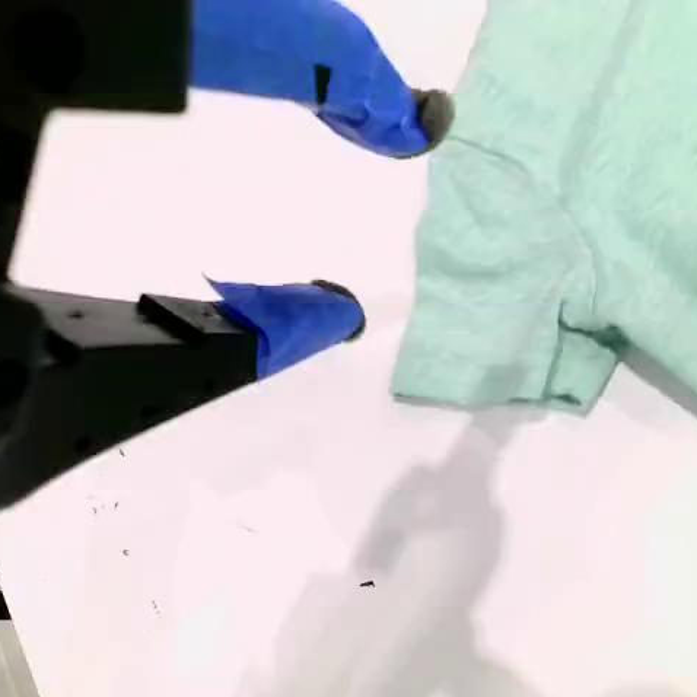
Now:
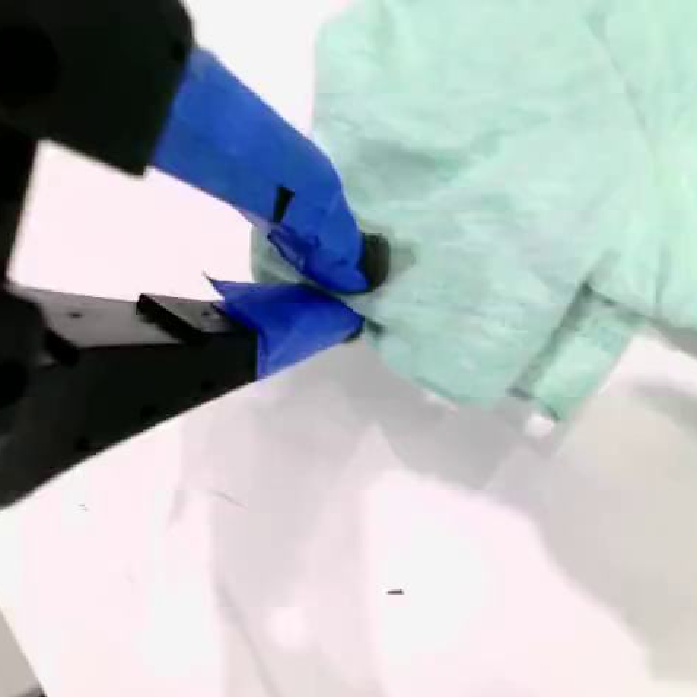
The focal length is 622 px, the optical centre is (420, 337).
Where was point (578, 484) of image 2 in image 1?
[484, 487]
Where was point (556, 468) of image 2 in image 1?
[472, 478]
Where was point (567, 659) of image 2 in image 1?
[474, 615]
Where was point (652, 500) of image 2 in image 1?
[526, 492]
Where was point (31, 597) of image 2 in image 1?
[61, 638]
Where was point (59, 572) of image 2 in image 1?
[92, 611]
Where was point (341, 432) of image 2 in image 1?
[336, 467]
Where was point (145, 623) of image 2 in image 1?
[160, 645]
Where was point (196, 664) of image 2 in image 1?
[198, 674]
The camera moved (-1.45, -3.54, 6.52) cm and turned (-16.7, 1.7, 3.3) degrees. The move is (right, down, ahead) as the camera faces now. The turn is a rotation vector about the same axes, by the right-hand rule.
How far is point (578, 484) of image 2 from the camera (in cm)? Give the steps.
Match in image 1: (484, 487)
Lens distortion: too large to triangulate
Depth ≈ 11.1 cm
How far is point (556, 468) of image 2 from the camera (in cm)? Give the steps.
Match in image 1: (472, 478)
Lens distortion: too large to triangulate
Depth ≈ 11.3 cm
